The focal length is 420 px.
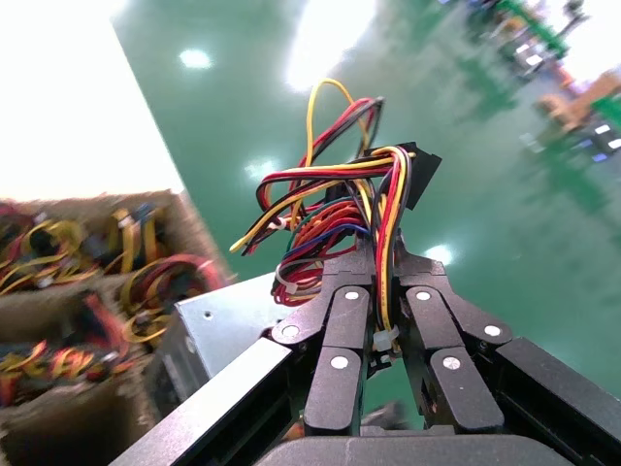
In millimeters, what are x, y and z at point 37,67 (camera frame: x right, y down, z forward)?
(-494, -301, 819)

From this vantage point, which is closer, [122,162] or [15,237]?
[15,237]

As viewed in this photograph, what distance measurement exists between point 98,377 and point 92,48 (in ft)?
2.706

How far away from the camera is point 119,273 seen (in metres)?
0.406

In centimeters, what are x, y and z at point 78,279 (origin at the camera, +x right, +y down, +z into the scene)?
(-19.5, 3.9, 37.6)

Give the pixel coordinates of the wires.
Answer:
[344, 195]

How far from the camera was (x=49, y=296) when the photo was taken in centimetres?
35.9

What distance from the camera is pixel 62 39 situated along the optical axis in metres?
0.895

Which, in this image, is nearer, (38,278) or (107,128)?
(38,278)

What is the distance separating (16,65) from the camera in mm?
799

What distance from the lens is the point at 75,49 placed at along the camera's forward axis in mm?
896

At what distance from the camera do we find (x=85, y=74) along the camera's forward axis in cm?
86.6

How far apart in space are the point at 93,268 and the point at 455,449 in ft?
1.274

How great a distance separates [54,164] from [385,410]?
24.64 inches

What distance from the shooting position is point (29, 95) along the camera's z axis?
2.535 feet

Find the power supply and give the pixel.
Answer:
[219,324]

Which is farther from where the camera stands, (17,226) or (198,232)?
(198,232)

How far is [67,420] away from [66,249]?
0.456 feet

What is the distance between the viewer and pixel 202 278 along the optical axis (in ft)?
1.366
